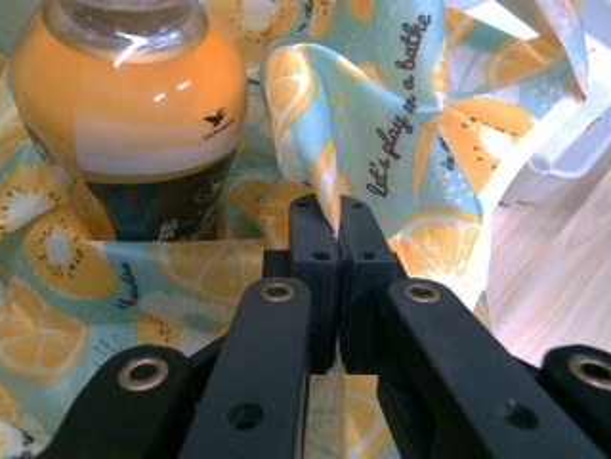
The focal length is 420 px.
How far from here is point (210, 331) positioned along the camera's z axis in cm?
16.0

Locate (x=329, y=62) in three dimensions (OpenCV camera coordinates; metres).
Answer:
(0.007, -0.049, 0.122)

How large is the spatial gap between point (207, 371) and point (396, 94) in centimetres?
9.0

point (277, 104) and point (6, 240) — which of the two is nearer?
point (277, 104)

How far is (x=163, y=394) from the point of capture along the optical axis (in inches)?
2.20

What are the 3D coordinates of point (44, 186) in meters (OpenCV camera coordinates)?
(-0.096, -0.016, 0.150)

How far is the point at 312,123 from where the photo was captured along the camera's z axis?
0.365 feet

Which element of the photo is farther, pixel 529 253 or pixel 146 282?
pixel 529 253

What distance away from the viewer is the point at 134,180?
0.105 metres

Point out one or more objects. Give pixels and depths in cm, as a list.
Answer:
- orange drink bottle [136,115]: 9.4 cm
- fruit-print cloth bag [390,144]: 12.4 cm

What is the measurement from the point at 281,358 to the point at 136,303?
0.357 ft

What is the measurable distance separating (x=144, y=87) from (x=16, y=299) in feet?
0.392

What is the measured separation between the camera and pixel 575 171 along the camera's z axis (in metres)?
0.269

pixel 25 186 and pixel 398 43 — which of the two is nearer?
pixel 398 43

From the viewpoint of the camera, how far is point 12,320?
16.0 cm

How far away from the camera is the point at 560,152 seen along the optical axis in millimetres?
336

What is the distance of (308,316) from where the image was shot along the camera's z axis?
7.0cm

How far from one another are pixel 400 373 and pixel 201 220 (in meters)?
0.081
